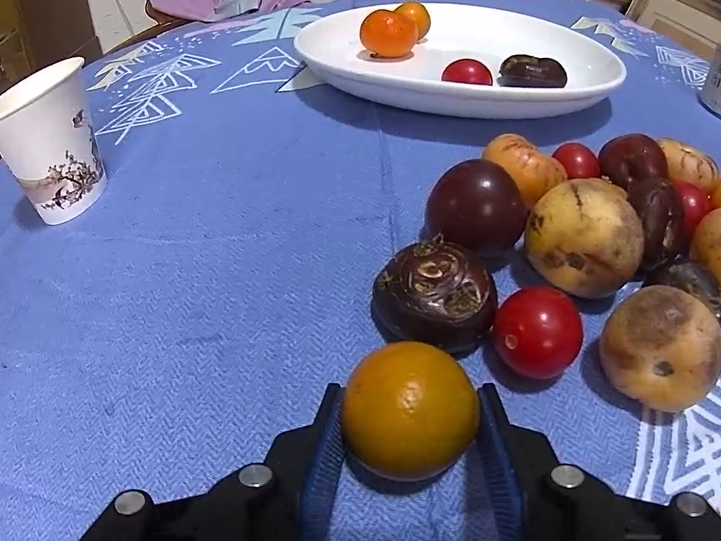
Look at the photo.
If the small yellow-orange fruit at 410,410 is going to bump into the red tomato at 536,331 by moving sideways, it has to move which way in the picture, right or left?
right

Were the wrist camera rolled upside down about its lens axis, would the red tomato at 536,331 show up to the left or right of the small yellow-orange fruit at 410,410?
left

